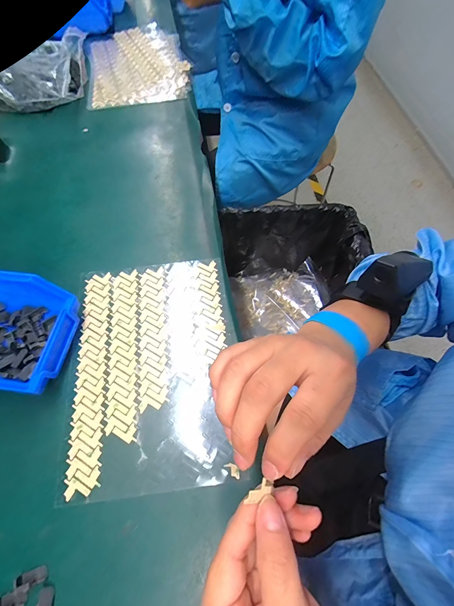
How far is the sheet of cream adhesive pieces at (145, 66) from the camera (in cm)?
56.9
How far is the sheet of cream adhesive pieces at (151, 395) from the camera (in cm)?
31.2
